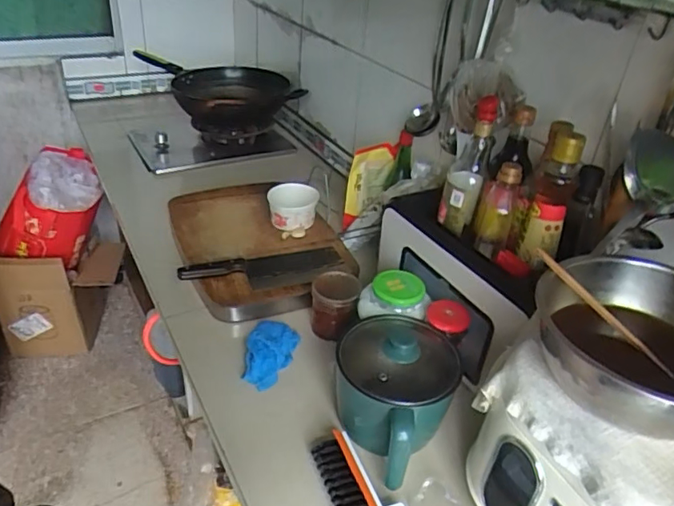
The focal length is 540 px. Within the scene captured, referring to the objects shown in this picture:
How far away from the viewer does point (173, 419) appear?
163.1 centimetres

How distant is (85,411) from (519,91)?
1.524m

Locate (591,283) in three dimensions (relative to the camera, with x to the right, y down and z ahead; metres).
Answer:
(0.300, 0.035, 0.634)

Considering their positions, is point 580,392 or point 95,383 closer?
point 580,392

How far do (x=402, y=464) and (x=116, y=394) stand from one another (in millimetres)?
1321

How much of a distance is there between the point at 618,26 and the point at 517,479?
1.994 feet

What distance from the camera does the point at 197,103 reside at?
138.0 cm

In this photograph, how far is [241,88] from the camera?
160.5 cm

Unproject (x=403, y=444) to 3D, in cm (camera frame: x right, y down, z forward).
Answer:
(8.0, 23.1, 65.1)

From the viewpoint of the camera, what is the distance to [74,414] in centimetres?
164.1

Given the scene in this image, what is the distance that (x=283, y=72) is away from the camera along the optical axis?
5.542 ft

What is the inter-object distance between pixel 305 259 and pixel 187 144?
69.0 centimetres

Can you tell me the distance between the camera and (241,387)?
2.755ft

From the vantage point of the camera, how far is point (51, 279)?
165.2cm

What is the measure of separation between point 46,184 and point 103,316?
543 mm

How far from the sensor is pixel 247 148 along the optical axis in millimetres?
1536

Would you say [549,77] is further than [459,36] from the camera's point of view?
No

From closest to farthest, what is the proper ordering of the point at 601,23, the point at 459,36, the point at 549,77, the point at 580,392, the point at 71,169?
the point at 580,392
the point at 601,23
the point at 549,77
the point at 459,36
the point at 71,169

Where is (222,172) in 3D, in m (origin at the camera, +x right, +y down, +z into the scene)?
(-0.302, -0.213, 1.430)

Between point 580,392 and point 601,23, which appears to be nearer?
point 580,392

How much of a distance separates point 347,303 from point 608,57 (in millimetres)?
525

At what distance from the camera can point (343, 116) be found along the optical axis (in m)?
1.545

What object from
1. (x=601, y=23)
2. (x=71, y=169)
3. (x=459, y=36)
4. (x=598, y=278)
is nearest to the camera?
(x=598, y=278)
